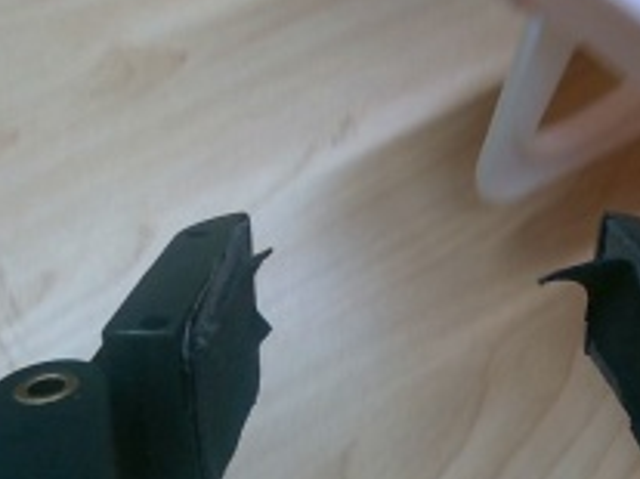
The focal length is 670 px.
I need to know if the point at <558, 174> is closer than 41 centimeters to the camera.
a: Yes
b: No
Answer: a
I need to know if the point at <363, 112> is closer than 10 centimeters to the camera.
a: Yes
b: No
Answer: b
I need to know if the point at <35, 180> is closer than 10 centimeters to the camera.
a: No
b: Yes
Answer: a
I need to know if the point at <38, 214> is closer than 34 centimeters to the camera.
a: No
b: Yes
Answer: b
